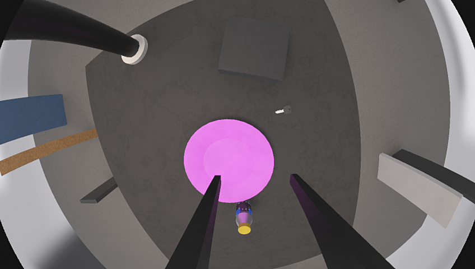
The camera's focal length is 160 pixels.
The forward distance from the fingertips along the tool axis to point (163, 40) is two hundred ninety-one millimetres.
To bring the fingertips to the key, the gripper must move one hundred four millimetres right, thirty millimetres up and two hundred eighty-one millimetres forward.
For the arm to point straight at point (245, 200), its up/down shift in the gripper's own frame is two hundred twenty-two millimetres down.
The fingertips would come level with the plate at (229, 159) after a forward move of two hundred seventy-eight millimetres.
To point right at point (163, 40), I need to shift two hundred seventeen millimetres left and two hundred twenty-eight millimetres up.
